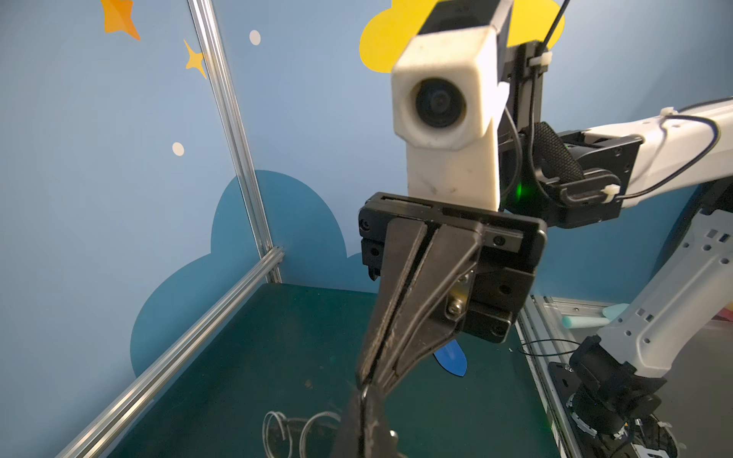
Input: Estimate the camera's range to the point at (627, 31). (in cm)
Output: ~42.7cm
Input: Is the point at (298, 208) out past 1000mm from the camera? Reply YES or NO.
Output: NO
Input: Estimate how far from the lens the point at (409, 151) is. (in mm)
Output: ~139mm
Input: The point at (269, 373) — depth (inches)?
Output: ~21.2in
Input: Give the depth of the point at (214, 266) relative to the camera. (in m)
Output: ~0.620m
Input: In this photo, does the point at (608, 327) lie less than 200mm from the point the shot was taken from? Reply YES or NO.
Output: NO
